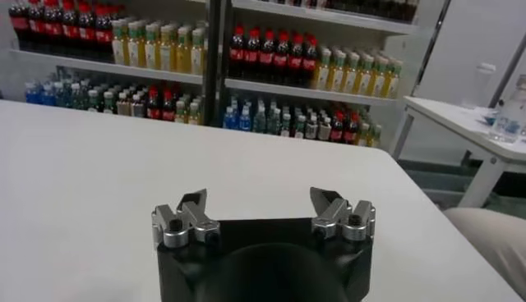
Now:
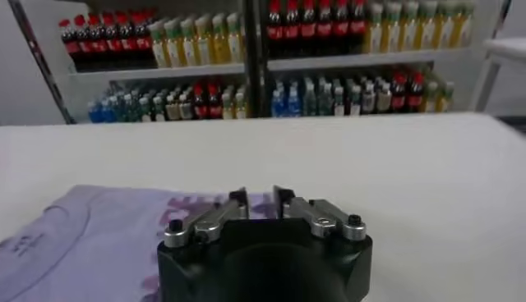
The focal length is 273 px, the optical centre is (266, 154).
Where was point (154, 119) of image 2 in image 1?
[101, 112]
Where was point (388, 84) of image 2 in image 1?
[329, 119]
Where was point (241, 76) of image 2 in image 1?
[198, 87]
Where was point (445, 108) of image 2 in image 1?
[372, 147]
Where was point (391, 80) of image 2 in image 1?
[332, 115]
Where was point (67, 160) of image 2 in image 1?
[4, 134]
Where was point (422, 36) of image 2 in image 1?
[359, 83]
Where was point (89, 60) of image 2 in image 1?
[38, 40]
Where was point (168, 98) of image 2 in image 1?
[121, 95]
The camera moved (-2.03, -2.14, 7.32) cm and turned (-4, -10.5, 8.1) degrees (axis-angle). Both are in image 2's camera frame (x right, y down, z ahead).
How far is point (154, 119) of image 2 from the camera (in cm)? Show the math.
In image 1: (101, 112)
Lens distortion: small
Without the rotation = (101, 112) rotated by (4, 10.5, -8.1) degrees = (157, 115)
Shift in y = 115 − 119 = -4 px, too small to triangulate
Depth by eye ≈ 145.7 cm
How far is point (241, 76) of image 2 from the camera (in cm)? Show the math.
In image 1: (198, 87)
Lens distortion: small
Without the rotation = (198, 87) rotated by (4, 10.5, -8.1) degrees = (239, 76)
Shift in x = 239 − 241 = -2 px, too small to triangulate
Depth by eye ≈ 148.8 cm
